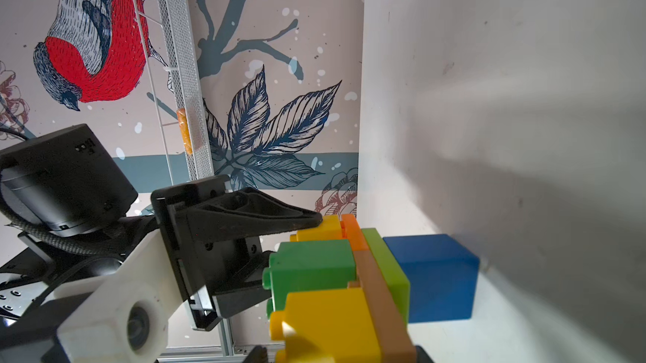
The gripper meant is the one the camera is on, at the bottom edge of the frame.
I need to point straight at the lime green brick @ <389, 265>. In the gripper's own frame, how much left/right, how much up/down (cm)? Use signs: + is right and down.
+2.3, -2.2
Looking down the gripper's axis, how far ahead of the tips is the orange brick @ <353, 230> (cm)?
5.8
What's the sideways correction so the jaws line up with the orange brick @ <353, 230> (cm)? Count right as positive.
+1.0
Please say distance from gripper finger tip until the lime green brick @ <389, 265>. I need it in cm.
4.0
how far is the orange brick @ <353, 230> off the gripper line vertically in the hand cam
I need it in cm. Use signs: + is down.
-1.9
